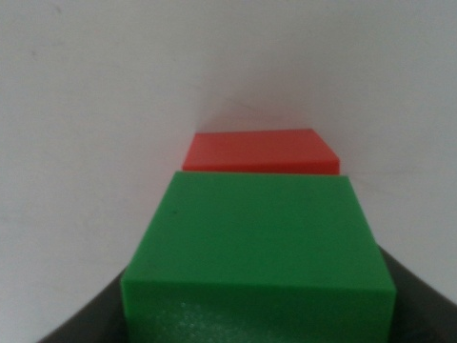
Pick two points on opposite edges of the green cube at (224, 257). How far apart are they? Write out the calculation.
True span ≈ 5.3 cm
Edges: (133, 257), (382, 257)
Apparent span = 382 - 133 = 249 px
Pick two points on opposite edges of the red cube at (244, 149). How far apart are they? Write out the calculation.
True span ≈ 5.5 cm
Edges: (189, 148), (334, 152)
Apparent span = √((334 - 189)² + (152 - 148)²) = 145 px
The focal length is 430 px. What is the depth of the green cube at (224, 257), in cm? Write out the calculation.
Depth = focal length · true span / apparent span = 430 · 5.3 / 249 = 9.2 cm
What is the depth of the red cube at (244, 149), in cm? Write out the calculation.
Depth = focal length · true span / apparent span = 430 · 5.5 / 145 = 16.3 cm
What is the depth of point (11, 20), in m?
0.17
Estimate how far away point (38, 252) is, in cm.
19.1
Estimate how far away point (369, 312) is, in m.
0.09
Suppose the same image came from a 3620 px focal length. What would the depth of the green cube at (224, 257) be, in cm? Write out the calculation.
Depth = focal length · true span / apparent span = 3620 · 5.3 / 249 = 77.1 cm
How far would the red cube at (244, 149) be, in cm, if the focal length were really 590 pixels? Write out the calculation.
Depth = focal length · true span / apparent span = 590 · 5.5 / 145 = 22.4 cm
